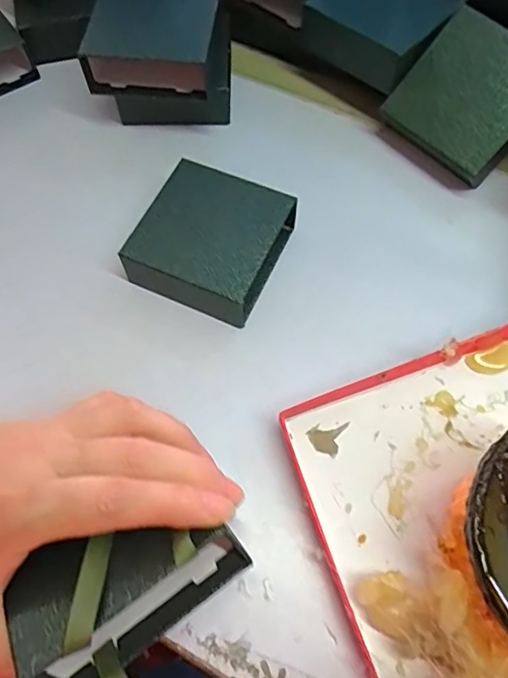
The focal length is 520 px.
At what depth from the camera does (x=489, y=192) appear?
0.408 metres

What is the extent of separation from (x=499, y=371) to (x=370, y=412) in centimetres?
8.5

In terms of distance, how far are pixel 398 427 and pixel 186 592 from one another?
15.6 cm

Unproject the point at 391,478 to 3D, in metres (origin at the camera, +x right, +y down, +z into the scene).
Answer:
(0.080, 0.082, 0.310)

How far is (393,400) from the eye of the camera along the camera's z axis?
324 mm

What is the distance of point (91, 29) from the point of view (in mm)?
371

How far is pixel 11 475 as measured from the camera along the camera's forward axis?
0.208 metres

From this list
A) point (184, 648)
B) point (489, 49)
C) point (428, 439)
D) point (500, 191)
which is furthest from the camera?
point (500, 191)

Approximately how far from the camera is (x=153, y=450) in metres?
0.221

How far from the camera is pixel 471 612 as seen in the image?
0.236 metres

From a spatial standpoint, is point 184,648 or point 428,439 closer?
point 184,648

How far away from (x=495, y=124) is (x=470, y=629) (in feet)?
1.041

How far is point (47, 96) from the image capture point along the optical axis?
44.1 cm

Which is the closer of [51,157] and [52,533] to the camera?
[52,533]

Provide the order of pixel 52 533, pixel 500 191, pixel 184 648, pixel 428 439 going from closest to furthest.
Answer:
1. pixel 52 533
2. pixel 184 648
3. pixel 428 439
4. pixel 500 191

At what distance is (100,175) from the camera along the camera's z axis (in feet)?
1.421

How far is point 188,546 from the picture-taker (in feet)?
0.693

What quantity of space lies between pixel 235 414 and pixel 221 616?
114 mm

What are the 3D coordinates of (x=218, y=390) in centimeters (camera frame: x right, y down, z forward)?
(-2.4, 3.4, 35.0)

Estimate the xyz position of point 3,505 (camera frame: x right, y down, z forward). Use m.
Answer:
(-0.096, 0.064, 0.201)

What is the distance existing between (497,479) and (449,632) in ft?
0.232

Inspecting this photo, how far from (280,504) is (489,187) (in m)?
0.290

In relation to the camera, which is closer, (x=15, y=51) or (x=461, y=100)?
(x=461, y=100)
